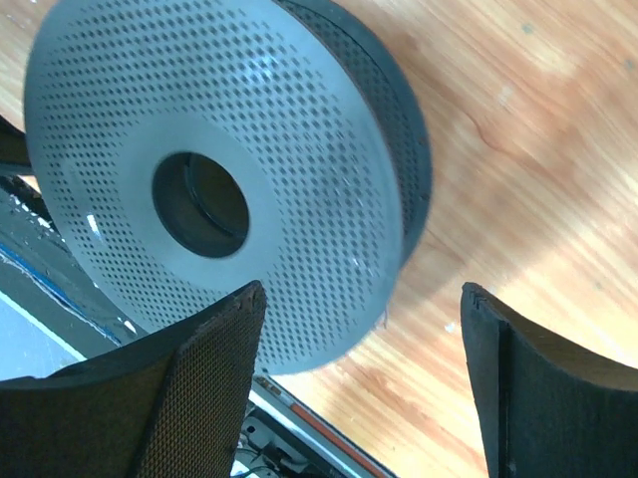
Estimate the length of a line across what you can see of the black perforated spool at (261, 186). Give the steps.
True span ≈ 20.6 cm
Edges: (41, 186), (430, 186)
Apparent span = 430 - 41 = 389 px
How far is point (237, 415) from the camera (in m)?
0.119
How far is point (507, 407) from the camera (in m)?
0.095
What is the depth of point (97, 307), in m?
0.371
